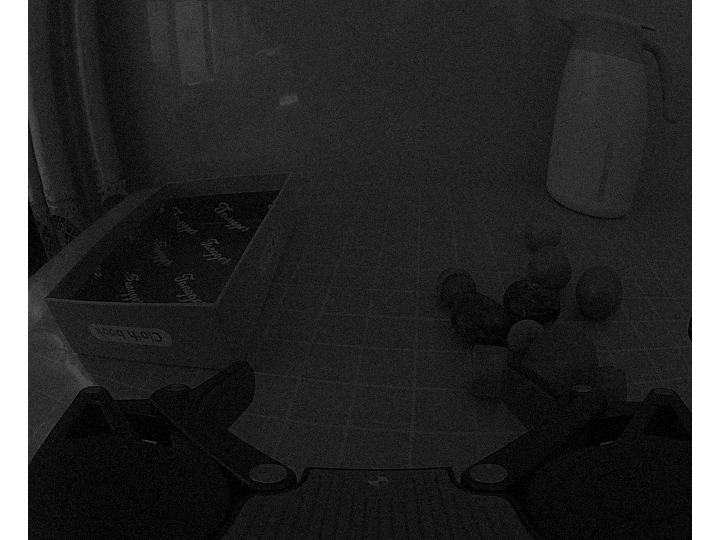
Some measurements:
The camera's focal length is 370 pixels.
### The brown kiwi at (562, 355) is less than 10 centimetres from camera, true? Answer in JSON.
{"answer": false}

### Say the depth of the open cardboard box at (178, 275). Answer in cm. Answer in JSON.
{"answer_cm": 34.5}

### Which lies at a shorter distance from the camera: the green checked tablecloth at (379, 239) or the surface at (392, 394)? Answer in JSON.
{"answer": "surface at (392, 394)"}

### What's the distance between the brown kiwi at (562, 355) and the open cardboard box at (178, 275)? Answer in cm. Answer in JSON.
{"answer_cm": 33.8}

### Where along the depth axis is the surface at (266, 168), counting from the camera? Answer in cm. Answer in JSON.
{"answer_cm": 59.5}

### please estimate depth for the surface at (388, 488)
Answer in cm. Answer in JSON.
{"answer_cm": 5.7}

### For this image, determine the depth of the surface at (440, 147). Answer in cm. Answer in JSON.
{"answer_cm": 53.3}

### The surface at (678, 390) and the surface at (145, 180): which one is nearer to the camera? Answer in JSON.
{"answer": "surface at (678, 390)"}

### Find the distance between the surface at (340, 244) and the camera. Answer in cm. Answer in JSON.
{"answer_cm": 38.3}

